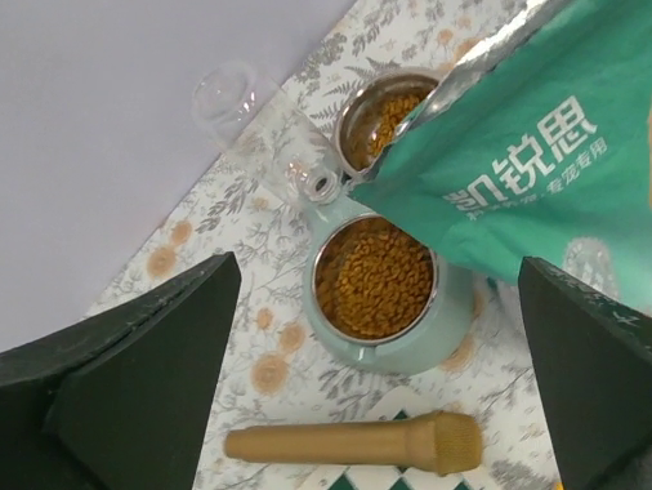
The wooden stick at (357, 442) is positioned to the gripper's left.
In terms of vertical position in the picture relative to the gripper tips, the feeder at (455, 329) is further down.
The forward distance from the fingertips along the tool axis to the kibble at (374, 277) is 18.9 centimeters.
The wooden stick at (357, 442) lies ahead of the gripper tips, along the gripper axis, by 5.7 centimeters.
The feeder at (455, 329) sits 34.2 centimeters from the gripper's fingertips.
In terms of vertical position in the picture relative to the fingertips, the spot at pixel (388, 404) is further down.
